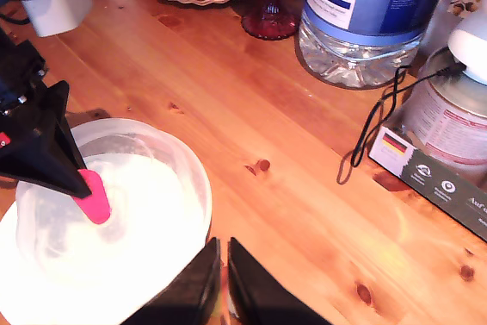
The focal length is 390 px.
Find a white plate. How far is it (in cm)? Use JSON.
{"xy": [32, 290], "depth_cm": 34.7}
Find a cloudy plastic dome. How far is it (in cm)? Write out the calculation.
Pixel: (147, 196)
Edge pixels: (16, 236), (199, 162)
Size in the image = √((199 − 16)² + (236 − 162)²) = 197 px
Physical size ≈ 18.8 cm
Depth = focal length × physical size ÷ size in the image = 390 × 18.8 ÷ 197 = 37.2 cm
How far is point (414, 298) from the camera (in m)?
0.352
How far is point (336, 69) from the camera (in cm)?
50.4
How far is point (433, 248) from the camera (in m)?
0.381
